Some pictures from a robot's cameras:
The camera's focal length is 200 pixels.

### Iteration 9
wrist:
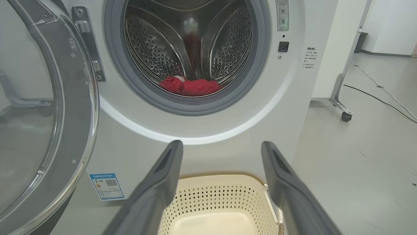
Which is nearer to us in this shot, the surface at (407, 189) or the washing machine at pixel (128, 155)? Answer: washing machine at pixel (128, 155)
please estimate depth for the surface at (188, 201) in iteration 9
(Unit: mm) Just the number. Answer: 528

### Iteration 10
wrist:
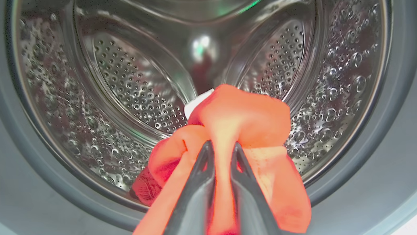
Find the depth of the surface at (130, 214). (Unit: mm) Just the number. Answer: 199
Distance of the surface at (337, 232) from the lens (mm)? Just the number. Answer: 135
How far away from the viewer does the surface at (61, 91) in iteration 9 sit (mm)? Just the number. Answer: 297
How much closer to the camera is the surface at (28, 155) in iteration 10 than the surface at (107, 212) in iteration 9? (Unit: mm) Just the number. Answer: 394
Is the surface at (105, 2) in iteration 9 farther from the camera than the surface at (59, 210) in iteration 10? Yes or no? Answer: yes
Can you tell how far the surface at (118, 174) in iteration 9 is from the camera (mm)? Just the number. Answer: 518
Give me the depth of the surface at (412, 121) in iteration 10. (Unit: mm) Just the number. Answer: 104
